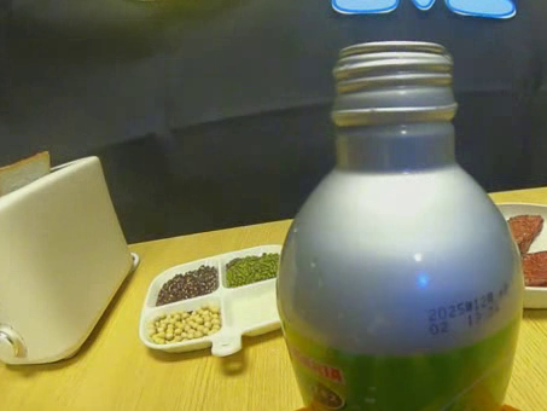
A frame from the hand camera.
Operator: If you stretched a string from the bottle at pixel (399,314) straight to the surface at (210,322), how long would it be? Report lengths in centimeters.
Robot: 27.9cm
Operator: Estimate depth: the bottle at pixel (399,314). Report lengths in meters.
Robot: Roughly 0.071m from the viewpoint.
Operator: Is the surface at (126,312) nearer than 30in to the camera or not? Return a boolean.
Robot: True
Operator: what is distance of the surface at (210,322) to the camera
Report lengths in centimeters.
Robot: Looks like 32.4cm.
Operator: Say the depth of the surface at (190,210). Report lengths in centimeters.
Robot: The surface at (190,210) sits about 63.8cm away.
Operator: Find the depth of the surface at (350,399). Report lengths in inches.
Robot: The depth is 3.2in.
